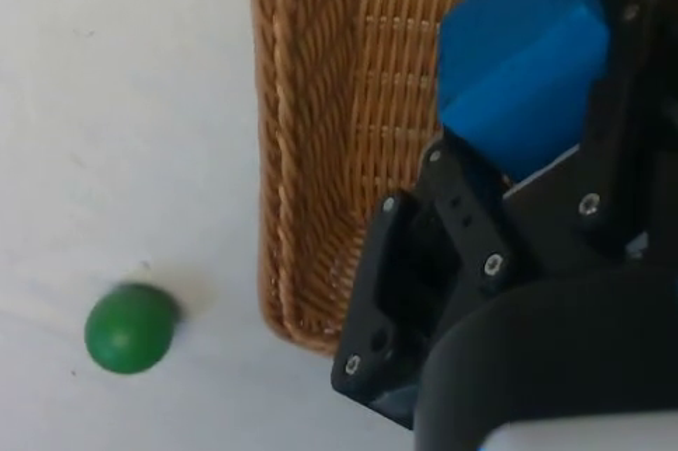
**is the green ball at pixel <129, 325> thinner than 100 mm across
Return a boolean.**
True

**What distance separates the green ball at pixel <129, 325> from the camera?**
16.9 in.

